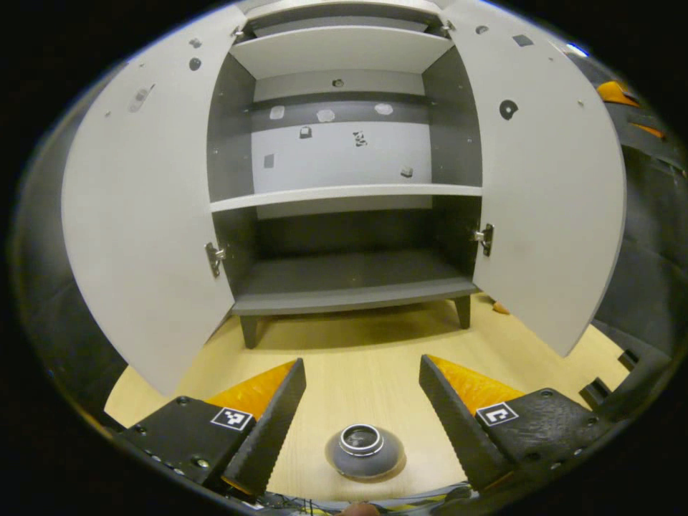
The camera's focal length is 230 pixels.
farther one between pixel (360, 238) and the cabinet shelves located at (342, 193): Pixel (360, 238).
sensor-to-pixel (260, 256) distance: 0.564 meters.
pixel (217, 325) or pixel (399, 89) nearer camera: Pixel (217, 325).
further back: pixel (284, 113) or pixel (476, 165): Pixel (284, 113).
